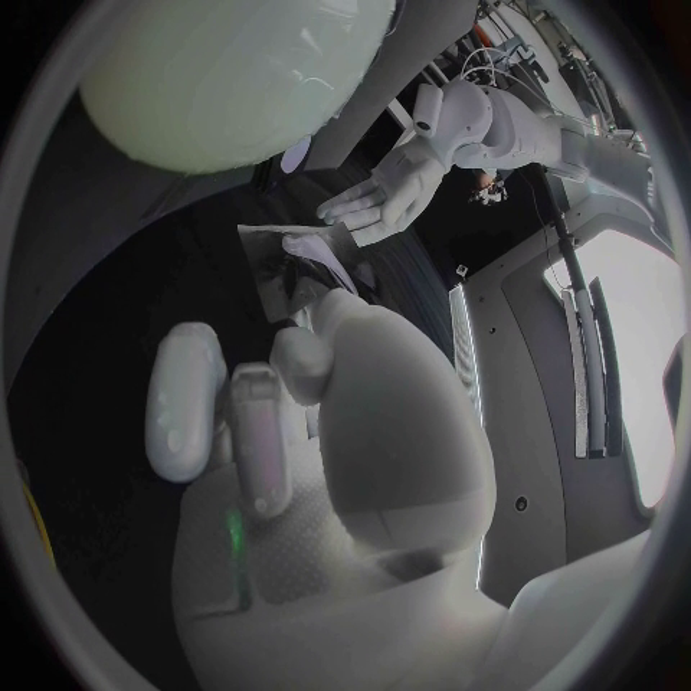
what depth is point [278, 143] at ~2.9 in.
